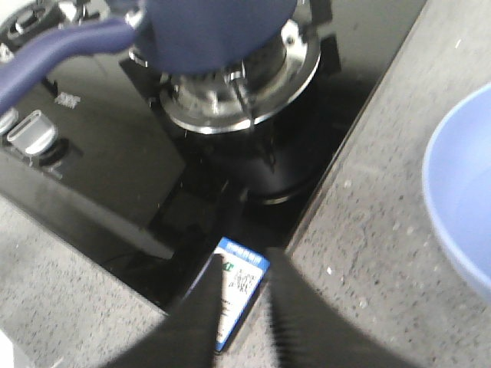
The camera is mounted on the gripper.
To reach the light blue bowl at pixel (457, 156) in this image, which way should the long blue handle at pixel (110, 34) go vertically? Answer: down
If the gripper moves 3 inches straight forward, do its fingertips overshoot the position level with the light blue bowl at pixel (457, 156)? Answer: no
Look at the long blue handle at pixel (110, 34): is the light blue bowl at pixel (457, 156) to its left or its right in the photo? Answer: right
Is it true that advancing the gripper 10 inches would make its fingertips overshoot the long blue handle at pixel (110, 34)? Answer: yes
